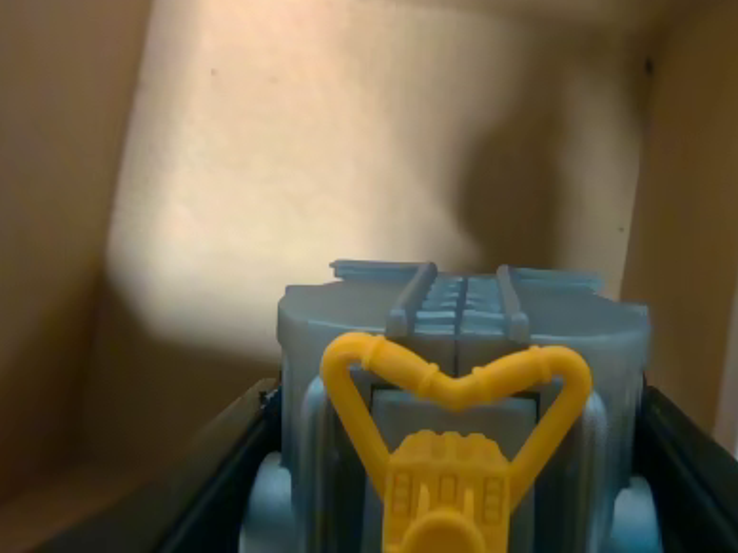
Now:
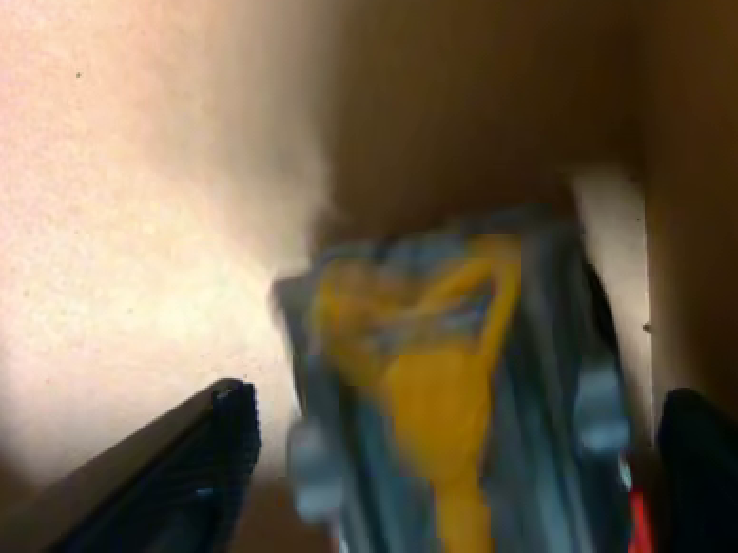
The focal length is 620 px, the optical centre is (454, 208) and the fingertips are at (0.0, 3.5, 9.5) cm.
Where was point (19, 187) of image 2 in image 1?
[215, 143]
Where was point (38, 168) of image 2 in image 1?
[231, 133]
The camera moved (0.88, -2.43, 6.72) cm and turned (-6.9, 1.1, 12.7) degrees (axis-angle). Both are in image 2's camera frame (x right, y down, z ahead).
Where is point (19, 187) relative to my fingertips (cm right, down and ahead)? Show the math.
Match in image 1: (215, 143)
Lens distortion: small
Corrected for the turn = (215, 143) rotated by (6.9, -1.1, -12.7) degrees = (181, 123)
Disparity in x = 181 - 19 = 162 px
Pixels from centre = 181 - 454 = -273 px
Depth = (focal length × move right - pixels from centre × move ahead) / disparity = (620 × 0.88 - (-273) × 6.72) / 162 = (545.6 - (-1834.56)) / 162 = 2380.16 / 162 = 14.7 cm
Right of the camera = (x - centre x) × depth / focal length = (19 - 454) × 14.7 / 620 = -10.3 cm
Down from the camera = (y - centre y) × depth / focal length = (187 - 208) × 14.7 / 620 = -0.5 cm
From the fingertips = (right, down, depth) - fingertips = (-10.3, -0.5, 14.7) - (0.0, 3.5, 9.5) = (-10.3, -4.0, 5.2) cm
Is that point where the fingertips would close? no
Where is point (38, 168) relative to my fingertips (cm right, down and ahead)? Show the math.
Match in image 1: (231, 133)
Lens distortion: small
Corrected for the turn = (231, 133) rotated by (6.9, -1.1, -12.7) degrees = (194, 110)
Disparity in x = 194 - 38 = 156 px
Pixels from centre = 194 - 454 = -260 px
Depth = (focal length × move right - pixels from centre × move ahead) / disparity = (620 × 0.88 - (-260) × 6.72) / 156 = (545.6 - (-1747.2)) / 156 = 2292.8 / 156 = 14.7 cm
Right of the camera = (x - centre x) × depth / focal length = (38 - 454) × 14.7 / 620 = -9.9 cm
Down from the camera = (y - centre y) × depth / focal length = (168 - 208) × 14.7 / 620 = -0.9 cm
From the fingertips = (right, down, depth) - fingertips = (-9.9, -0.9, 14.7) - (0.0, 3.5, 9.5) = (-9.9, -4.4, 5.2) cm
Is that point where the fingertips would close? no
